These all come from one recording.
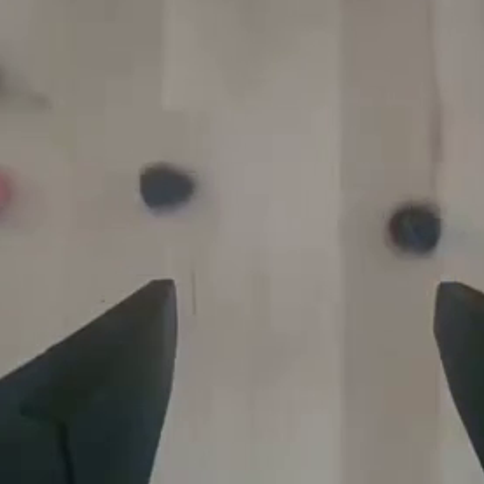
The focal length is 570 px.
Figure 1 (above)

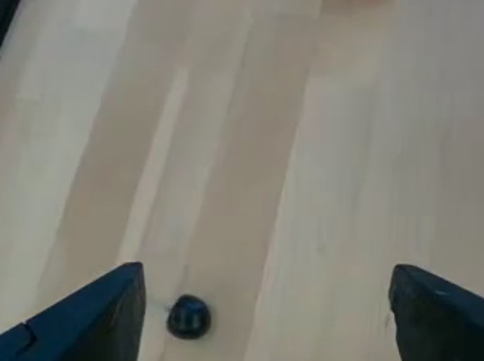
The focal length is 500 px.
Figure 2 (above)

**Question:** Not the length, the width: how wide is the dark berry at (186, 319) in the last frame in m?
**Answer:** 0.025 m

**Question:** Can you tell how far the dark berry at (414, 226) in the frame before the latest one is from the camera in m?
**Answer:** 0.269 m

